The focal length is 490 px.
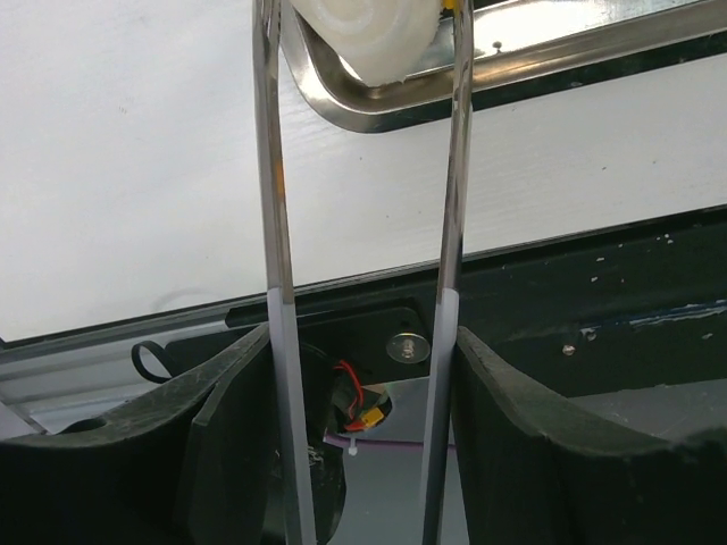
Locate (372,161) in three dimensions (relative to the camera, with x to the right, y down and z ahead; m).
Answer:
(0.005, -0.059, 0.263)

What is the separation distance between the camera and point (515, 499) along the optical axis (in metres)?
0.074

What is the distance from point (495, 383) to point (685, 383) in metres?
0.315

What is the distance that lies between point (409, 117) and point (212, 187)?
0.122 m

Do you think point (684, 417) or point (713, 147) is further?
point (684, 417)

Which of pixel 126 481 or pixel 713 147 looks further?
pixel 713 147

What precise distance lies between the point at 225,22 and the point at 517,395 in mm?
216

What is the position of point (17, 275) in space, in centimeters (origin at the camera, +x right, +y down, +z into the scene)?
(-24.3, 0.2, 35.4)

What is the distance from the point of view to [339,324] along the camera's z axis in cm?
33.6

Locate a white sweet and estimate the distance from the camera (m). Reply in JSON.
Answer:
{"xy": [367, 34], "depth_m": 0.177}

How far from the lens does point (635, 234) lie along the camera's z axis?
0.272 meters

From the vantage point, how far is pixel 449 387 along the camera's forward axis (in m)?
0.121

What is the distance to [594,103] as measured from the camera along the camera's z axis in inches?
9.00

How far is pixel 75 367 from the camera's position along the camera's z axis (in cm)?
40.1

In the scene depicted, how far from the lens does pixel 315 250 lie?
0.306 m

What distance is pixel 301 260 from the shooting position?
0.313m

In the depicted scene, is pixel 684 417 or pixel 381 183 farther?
pixel 684 417

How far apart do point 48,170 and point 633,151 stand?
324mm
